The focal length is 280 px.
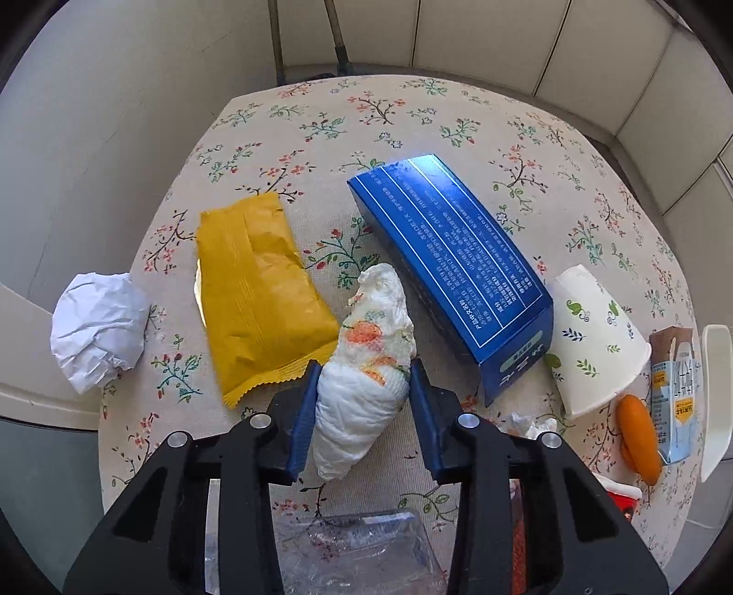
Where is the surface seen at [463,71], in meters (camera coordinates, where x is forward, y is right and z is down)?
(0.597, 0.287, -0.674)

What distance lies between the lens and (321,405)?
3.98 inches

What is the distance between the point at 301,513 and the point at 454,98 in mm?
360

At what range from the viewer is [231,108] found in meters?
0.24

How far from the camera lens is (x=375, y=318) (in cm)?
11.2

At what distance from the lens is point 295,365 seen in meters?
0.14

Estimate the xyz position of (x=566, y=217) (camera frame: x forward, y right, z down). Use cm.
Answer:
(18.6, 16.7, -6.9)

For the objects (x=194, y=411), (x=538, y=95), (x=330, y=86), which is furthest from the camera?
(x=538, y=95)

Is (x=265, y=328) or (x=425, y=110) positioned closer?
(x=265, y=328)

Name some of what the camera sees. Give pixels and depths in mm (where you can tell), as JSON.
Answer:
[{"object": "blue box", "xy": [449, 256], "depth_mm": 125}, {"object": "crushed clear bottle", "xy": [347, 549]}, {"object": "flowered tablecloth", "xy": [412, 115], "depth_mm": 211}, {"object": "yellow wrapper", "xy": [257, 292], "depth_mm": 138}, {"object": "paper cup", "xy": [595, 339], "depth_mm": 120}, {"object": "crumpled white napkin", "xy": [367, 329], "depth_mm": 110}]

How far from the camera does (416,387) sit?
0.10m

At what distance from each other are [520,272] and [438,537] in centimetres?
15.1

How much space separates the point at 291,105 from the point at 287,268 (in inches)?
7.68

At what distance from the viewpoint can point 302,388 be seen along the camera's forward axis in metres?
0.10

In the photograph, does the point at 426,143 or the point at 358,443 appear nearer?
the point at 358,443

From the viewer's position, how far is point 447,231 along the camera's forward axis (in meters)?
0.13

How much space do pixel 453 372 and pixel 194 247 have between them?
189 mm

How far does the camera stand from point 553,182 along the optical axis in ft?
0.65
